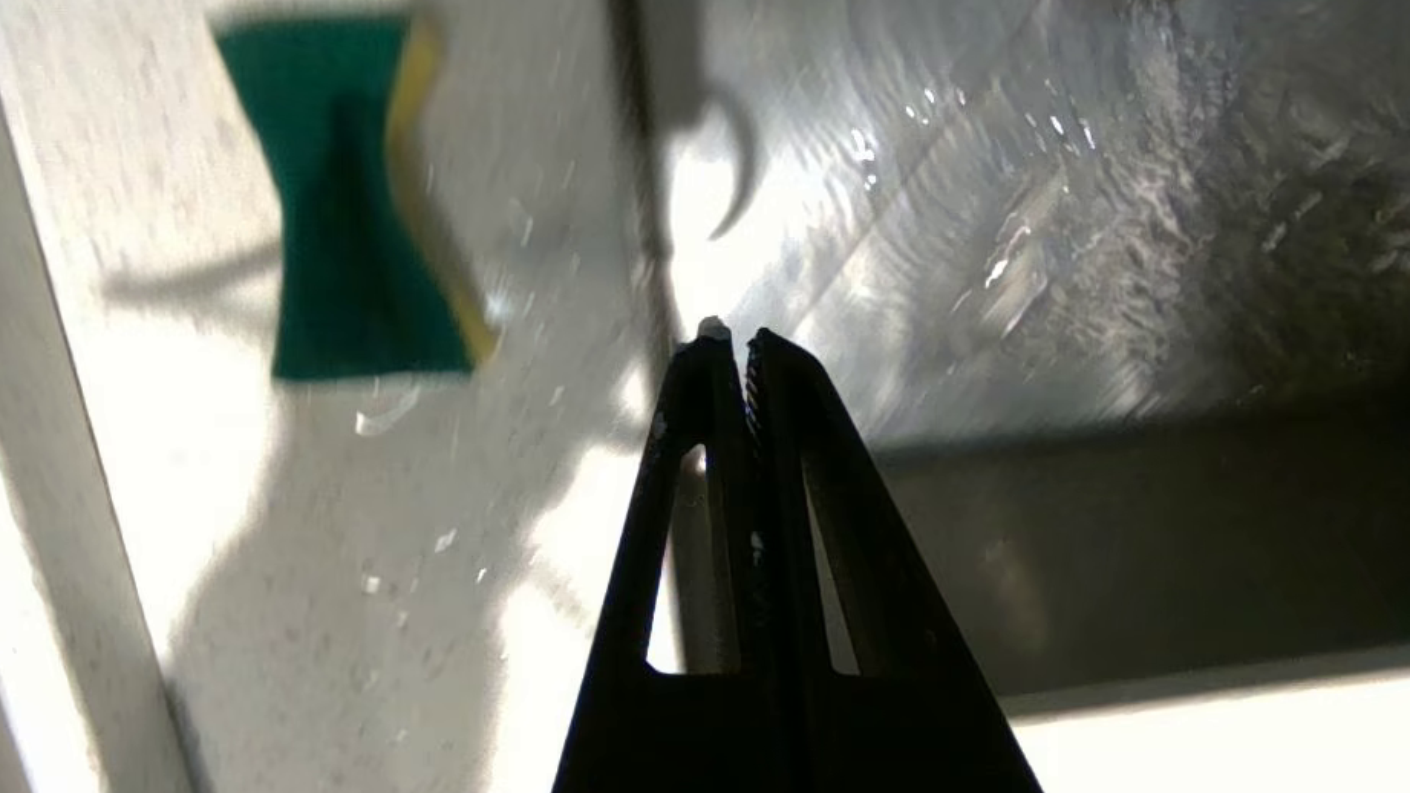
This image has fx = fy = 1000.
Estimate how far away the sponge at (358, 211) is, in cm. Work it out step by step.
True size ≈ 9.2 cm
Opposite edges: (325, 16), (386, 374)
Apparent size = √((386 - 325)² + (374 - 16)²) = 363 px
Depth = focal length × true size / apparent size = 1000 × 9.2 / 363 = 25.3 cm
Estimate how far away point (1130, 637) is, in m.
0.354
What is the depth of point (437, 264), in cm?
27.7
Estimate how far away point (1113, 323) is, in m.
0.511
